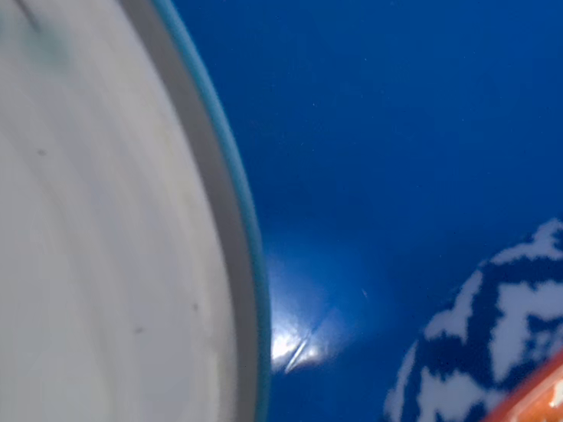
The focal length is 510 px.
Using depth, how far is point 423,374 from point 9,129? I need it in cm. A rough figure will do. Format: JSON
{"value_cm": 6}

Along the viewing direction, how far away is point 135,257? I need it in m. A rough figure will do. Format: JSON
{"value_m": 0.08}

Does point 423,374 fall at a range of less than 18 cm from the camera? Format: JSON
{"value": true}

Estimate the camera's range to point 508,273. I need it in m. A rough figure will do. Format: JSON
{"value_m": 0.07}

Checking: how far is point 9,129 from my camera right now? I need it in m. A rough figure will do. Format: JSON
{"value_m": 0.08}

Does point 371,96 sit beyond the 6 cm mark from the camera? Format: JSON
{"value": true}

